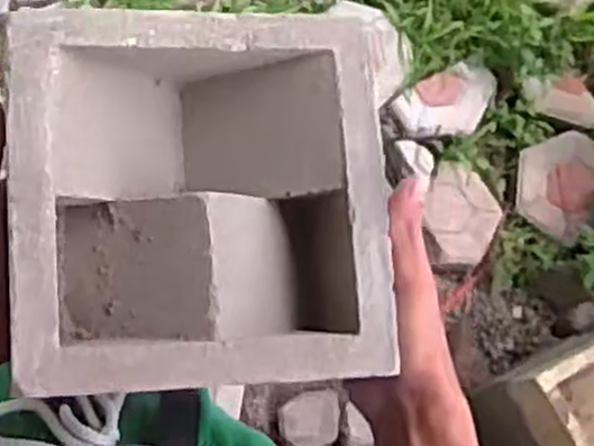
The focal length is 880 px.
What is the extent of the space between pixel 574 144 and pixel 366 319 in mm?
1301

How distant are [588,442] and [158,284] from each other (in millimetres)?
958

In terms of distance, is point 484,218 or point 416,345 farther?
point 484,218

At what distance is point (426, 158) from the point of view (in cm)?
163.7

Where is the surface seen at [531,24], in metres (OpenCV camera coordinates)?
(0.412, -0.353, 1.610)

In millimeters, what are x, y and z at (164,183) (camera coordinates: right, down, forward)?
(-77, -23, 502)

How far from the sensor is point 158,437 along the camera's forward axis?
1.694 feet

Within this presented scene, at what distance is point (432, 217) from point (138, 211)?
118.1cm

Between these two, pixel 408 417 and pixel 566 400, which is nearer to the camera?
pixel 408 417

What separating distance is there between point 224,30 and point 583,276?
1272 mm

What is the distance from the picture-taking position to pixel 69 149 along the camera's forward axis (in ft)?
1.46

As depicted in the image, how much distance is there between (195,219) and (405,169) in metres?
1.18

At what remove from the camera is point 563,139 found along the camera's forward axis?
1.67 meters

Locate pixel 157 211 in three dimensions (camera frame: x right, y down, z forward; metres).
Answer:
(-0.074, -0.006, 0.463)

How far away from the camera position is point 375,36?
161.8 cm

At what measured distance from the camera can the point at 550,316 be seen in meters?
1.63

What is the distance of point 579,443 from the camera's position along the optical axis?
1.25 m

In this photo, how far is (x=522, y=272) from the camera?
5.386 ft

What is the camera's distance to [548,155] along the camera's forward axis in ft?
5.44

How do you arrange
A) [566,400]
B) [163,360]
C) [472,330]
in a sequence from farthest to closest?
[472,330]
[566,400]
[163,360]

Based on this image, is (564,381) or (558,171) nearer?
(564,381)

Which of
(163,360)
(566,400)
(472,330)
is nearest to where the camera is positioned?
(163,360)

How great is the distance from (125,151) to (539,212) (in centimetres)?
127.6
